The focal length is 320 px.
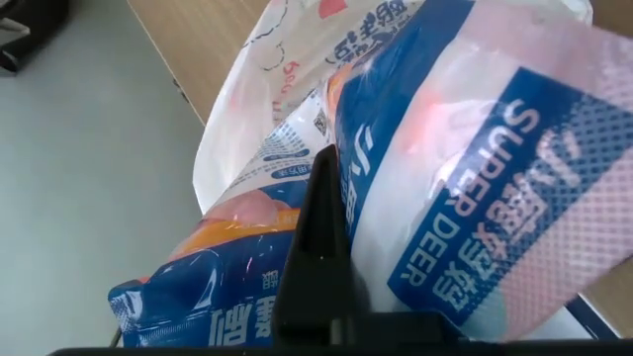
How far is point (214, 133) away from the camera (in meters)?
0.264

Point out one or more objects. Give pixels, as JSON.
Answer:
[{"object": "shopping bag", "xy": [247, 109]}, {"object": "snack packet", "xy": [446, 178]}]

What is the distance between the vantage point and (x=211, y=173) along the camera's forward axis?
262 millimetres

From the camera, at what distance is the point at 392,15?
32.2 cm

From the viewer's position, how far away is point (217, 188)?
0.259 metres
